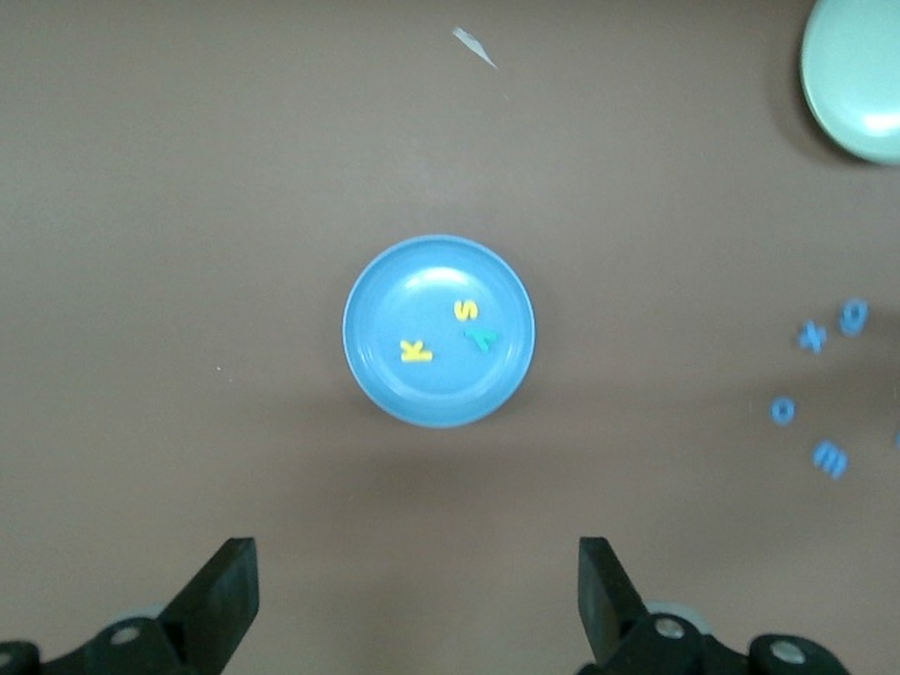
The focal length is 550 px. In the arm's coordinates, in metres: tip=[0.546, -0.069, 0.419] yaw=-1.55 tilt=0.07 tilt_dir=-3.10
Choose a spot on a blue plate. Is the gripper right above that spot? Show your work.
Blue plate: at (439, 317)
Going straight down, the gripper lands at: (444, 338)
Offset right in the image ≈ -0.005 m
Offset up in the image ≈ 0.022 m
Image right, in the arm's axes = (cos(yaw), sin(yaw)) = (cos(-1.55), sin(-1.55)) = (0.021, -1.000)
Image up, in the arm's axes = (-sin(yaw), cos(yaw)) = (1.000, 0.021)
Move = offset right × image right + offset up × image up = -0.005 × (0.021, -1.000) + 0.022 × (1.000, 0.021) = (0.022, 0.005) m
Goal = tip + move = (0.546, -0.069) + (0.022, 0.005) = (0.568, -0.064) m
Distance to move = √(0.022² + 0.005²) = 0.023 m
Lined up (within 0.02 m)? 0.023 ≥ 0.02, so no
